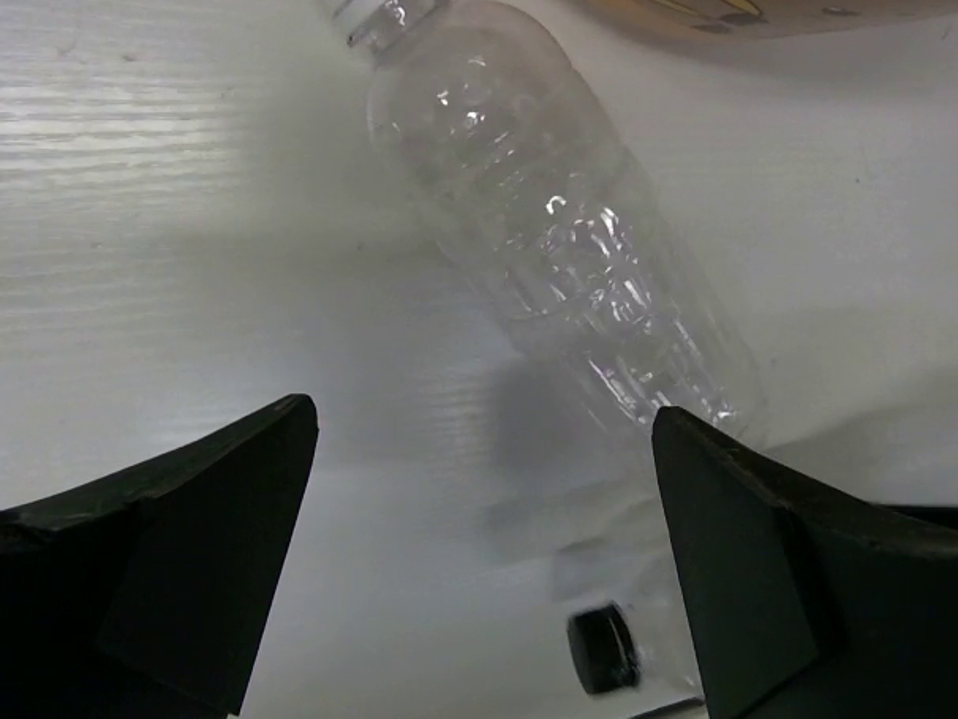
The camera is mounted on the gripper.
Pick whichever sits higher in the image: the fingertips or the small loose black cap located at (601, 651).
The fingertips.
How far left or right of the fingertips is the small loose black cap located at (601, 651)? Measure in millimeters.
51mm to the right.
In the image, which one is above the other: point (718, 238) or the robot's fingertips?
Point (718, 238).
